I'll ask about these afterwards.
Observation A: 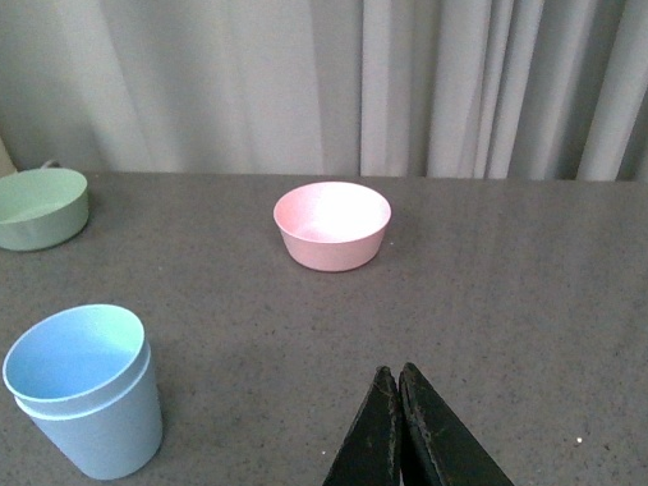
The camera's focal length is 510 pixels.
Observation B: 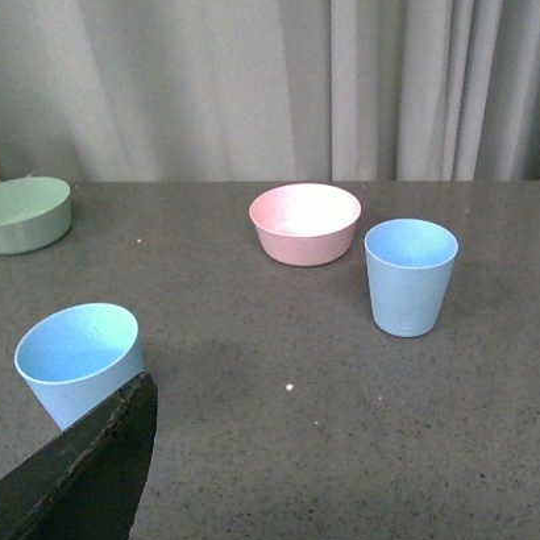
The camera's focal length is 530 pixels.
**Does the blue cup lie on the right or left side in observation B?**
right

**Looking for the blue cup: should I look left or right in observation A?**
left

